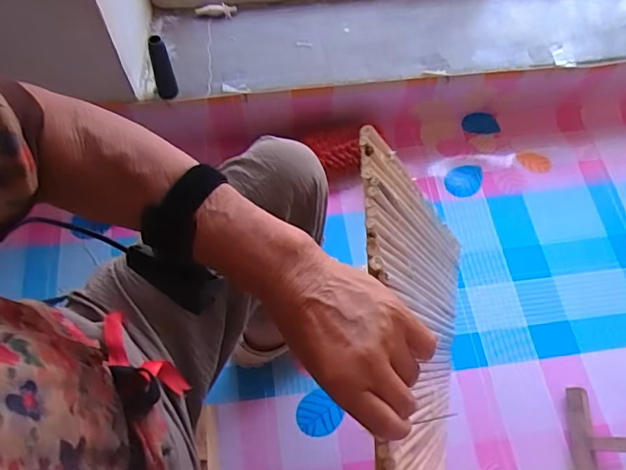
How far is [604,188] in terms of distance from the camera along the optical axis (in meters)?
0.971

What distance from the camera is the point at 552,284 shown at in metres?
0.887

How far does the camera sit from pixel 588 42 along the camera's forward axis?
94.4cm

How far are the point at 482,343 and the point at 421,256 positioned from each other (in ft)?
1.336

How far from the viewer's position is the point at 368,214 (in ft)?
1.157

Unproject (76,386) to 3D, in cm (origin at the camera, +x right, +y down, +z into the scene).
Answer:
(-14.4, 9.2, 29.8)

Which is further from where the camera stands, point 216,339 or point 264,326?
point 264,326

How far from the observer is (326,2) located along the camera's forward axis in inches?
38.86

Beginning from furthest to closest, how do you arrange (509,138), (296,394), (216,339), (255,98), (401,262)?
(509,138) → (255,98) → (296,394) → (216,339) → (401,262)

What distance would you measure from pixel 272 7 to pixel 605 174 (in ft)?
2.471

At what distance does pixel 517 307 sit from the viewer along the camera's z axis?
0.871 m

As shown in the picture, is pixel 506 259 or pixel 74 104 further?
pixel 506 259

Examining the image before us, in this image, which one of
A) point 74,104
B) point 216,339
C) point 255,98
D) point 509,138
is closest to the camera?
point 74,104

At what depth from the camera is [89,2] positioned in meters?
0.671

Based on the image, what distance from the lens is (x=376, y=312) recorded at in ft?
1.002

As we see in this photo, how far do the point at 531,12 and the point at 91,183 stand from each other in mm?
962

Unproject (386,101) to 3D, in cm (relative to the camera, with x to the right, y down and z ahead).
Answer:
(14.0, -25.4, 93.6)

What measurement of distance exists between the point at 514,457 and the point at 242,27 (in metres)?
0.895

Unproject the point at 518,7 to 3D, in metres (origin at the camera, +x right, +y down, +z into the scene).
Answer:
(0.409, -0.453, 0.977)

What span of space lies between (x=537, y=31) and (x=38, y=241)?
3.281ft

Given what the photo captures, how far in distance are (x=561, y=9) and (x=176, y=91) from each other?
2.540 ft

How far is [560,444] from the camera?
77.0 cm

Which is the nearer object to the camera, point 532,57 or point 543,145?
point 532,57
